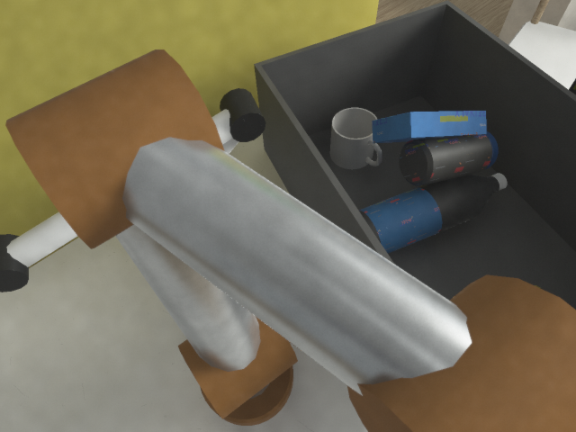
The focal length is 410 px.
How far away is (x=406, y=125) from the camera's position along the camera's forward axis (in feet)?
2.055

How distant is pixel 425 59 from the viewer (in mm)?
905

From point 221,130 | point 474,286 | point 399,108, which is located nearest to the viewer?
point 474,286

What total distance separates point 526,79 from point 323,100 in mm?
354

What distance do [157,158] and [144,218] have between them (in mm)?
42

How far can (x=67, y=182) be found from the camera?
252mm

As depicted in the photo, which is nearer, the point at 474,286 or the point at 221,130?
the point at 474,286

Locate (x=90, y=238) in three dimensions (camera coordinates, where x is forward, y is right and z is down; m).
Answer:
(0.280, -0.138, 0.016)

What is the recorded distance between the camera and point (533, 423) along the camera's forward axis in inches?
8.62

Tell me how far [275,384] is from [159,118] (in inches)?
18.28

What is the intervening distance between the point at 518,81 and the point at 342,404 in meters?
0.600

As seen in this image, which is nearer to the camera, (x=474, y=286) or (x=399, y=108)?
(x=474, y=286)

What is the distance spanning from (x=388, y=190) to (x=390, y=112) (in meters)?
0.227

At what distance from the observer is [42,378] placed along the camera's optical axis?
65.3 cm

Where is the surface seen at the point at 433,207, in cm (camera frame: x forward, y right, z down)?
(71.2, 24.0, -1.5)

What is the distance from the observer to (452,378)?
0.231 m

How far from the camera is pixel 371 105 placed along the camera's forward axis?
0.945 m

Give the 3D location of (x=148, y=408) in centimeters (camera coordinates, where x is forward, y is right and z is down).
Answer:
(62.5, -21.6, 29.7)

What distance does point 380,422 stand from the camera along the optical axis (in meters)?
0.260

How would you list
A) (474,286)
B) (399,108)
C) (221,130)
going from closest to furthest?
1. (474,286)
2. (221,130)
3. (399,108)

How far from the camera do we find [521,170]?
0.794m

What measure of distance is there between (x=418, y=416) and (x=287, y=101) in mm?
696
